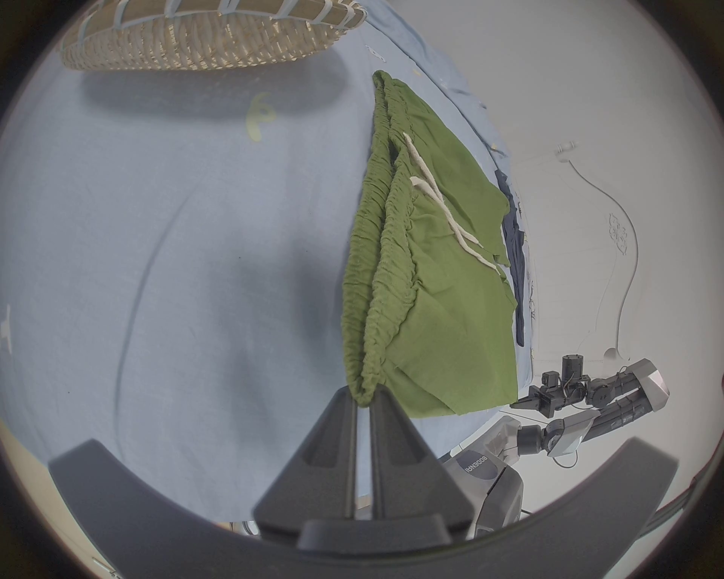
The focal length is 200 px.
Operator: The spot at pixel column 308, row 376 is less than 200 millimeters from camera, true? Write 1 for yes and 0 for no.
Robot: 1
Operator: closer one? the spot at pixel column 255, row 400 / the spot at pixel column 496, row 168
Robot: The spot at pixel column 255, row 400
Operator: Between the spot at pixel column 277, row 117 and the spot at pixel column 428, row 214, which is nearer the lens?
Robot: The spot at pixel column 277, row 117
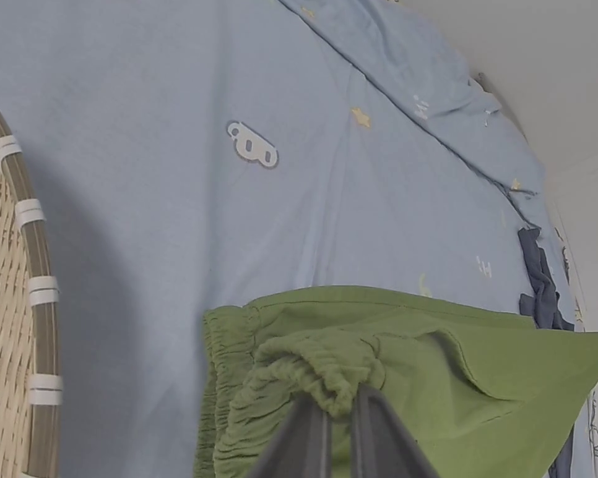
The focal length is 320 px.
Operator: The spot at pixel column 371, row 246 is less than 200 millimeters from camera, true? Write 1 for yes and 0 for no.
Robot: 0
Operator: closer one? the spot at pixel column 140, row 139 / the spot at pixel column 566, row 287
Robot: The spot at pixel column 140, row 139
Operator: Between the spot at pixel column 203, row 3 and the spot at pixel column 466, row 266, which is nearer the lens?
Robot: The spot at pixel column 203, row 3
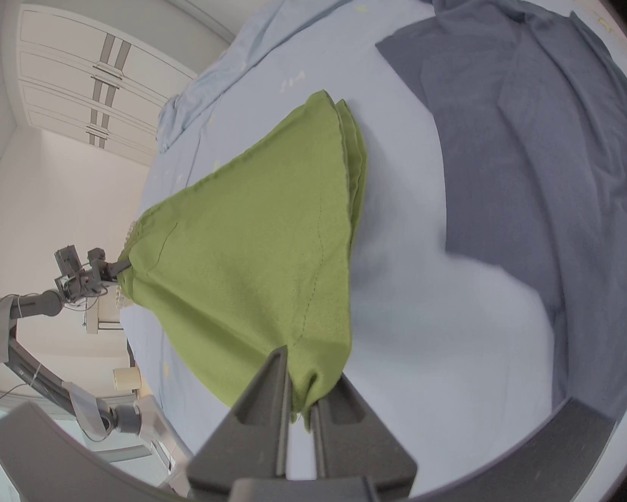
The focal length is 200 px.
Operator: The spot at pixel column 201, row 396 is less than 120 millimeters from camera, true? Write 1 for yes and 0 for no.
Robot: 0
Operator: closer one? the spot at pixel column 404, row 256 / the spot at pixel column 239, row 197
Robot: The spot at pixel column 404, row 256
